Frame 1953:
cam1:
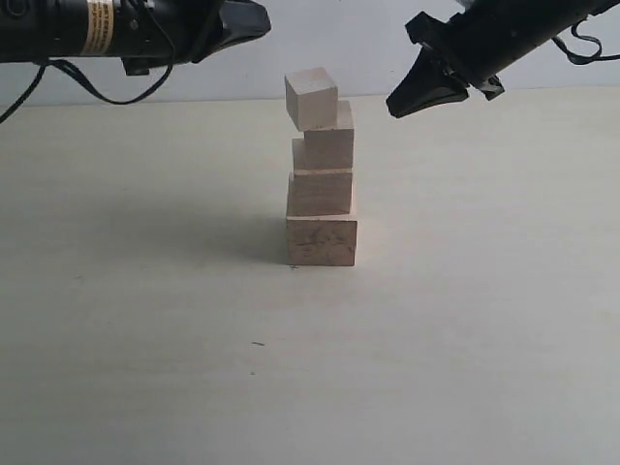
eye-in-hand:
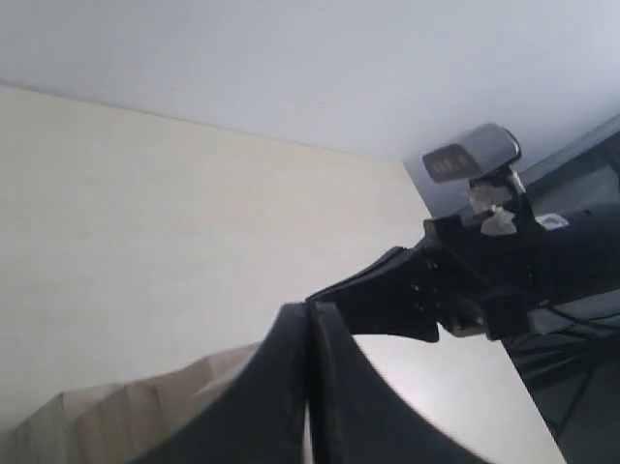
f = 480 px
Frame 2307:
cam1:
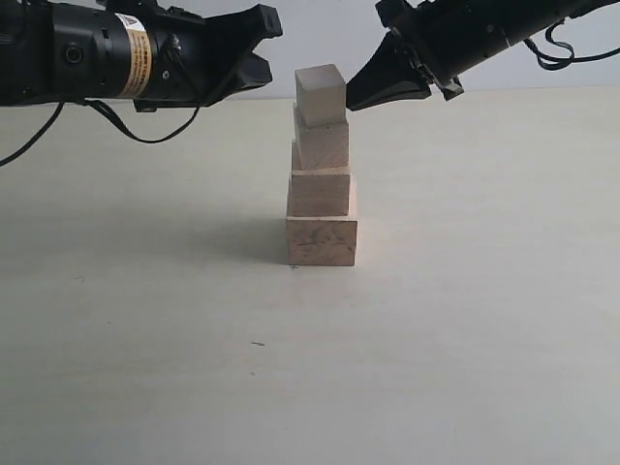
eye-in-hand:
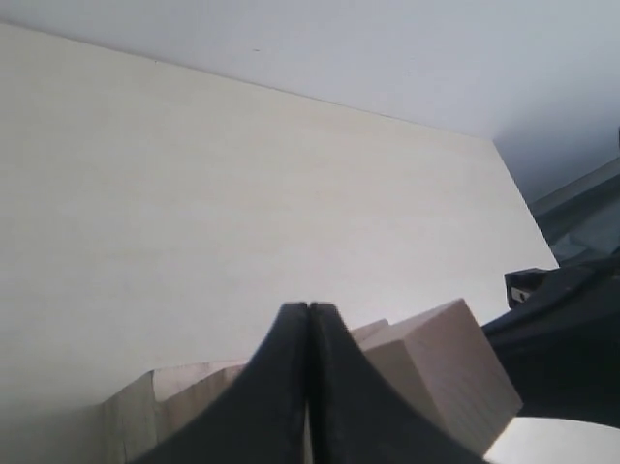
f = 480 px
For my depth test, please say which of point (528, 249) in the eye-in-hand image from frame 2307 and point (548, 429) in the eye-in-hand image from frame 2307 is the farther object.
Point (528, 249) in the eye-in-hand image from frame 2307.
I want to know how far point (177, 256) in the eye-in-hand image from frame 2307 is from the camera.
Approximately 0.374 m.
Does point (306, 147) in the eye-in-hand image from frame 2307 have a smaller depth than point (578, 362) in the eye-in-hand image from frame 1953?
Yes.
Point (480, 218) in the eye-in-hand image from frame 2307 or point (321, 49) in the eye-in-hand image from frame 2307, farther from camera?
Point (480, 218) in the eye-in-hand image from frame 2307.
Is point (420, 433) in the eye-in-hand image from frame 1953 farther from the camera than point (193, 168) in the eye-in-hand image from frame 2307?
No.
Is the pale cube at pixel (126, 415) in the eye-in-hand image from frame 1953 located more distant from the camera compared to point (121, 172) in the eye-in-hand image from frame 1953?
No.
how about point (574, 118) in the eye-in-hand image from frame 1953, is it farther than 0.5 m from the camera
Yes.
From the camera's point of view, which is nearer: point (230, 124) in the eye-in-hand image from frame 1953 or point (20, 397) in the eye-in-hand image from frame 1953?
Point (20, 397) in the eye-in-hand image from frame 1953.
